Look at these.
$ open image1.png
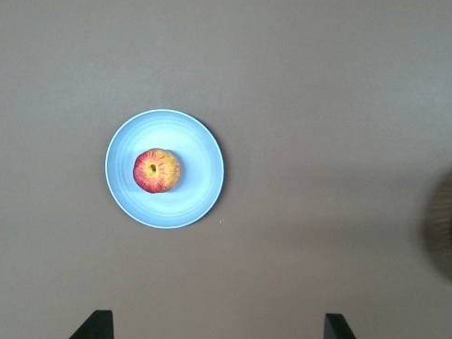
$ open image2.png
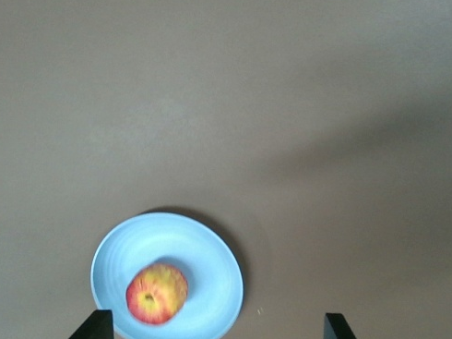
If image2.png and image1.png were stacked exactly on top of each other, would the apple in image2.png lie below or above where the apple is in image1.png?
below
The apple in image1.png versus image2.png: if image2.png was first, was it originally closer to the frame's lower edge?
yes
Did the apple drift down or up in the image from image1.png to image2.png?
down
